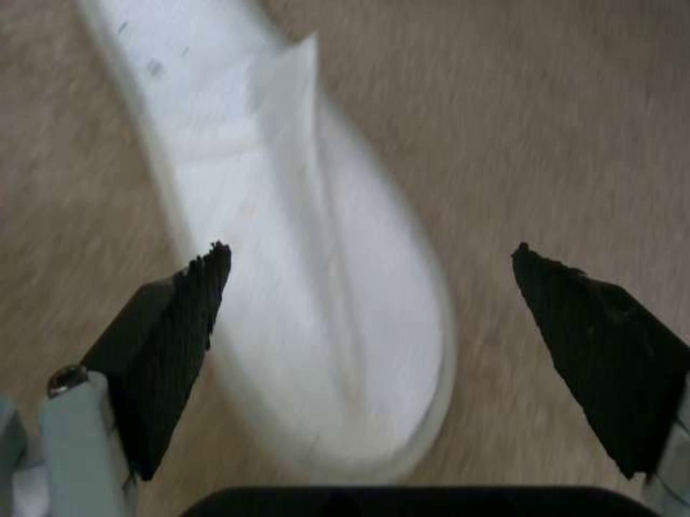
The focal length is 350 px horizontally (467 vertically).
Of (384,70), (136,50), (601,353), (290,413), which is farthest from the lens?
(384,70)

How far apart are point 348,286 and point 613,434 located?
0.385 feet

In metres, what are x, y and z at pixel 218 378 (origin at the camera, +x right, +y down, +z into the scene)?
(-0.059, 0.041, 0.160)

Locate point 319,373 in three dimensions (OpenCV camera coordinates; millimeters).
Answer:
(-13, 40, 165)

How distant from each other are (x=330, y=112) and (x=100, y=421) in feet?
0.579

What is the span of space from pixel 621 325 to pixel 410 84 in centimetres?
18.6

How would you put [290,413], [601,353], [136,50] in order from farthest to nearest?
[136,50], [290,413], [601,353]

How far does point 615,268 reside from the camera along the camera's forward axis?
22.2 cm

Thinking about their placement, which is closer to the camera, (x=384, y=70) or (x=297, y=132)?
(x=297, y=132)

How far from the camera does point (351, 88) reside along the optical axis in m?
0.224

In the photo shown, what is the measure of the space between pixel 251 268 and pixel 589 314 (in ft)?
0.448

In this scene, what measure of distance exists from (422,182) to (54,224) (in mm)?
193

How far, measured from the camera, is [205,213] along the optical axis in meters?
0.176

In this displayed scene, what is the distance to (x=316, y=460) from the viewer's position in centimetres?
15.7

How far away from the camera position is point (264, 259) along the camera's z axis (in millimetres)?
173

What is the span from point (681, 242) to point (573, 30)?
5.47 inches

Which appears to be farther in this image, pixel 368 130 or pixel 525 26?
pixel 525 26

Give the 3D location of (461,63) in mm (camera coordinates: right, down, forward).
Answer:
(82, -105, 247)

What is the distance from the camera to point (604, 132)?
0.248m

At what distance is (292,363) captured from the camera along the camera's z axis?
0.164 metres

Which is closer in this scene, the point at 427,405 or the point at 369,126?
the point at 427,405

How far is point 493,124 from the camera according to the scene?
23.8cm

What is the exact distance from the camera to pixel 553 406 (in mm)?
186
